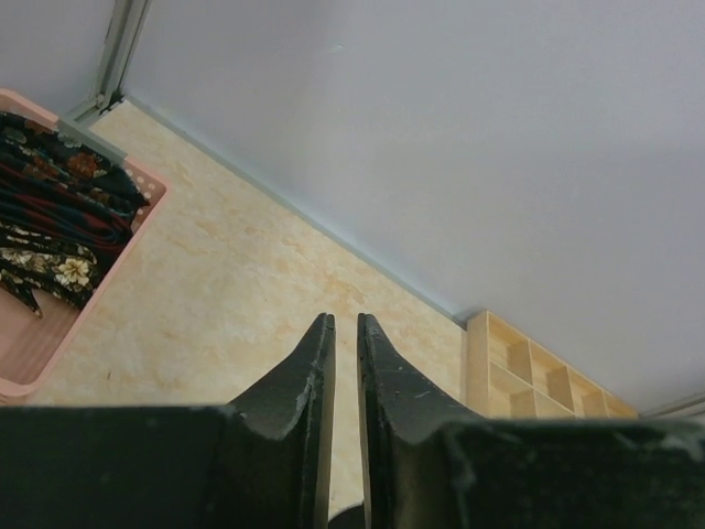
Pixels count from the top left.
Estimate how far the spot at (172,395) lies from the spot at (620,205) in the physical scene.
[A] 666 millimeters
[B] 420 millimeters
[A]

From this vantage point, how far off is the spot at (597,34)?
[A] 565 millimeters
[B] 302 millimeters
[A]

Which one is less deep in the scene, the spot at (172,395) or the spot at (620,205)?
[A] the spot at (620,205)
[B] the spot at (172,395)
[B]

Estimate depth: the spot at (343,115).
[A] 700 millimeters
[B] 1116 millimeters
[A]

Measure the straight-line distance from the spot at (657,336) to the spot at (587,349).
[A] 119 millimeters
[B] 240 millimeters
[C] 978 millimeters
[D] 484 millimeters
[A]

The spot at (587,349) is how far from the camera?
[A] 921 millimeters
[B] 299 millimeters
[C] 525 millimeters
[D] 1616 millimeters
[A]

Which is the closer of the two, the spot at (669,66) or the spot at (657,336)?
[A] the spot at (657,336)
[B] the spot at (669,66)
[B]

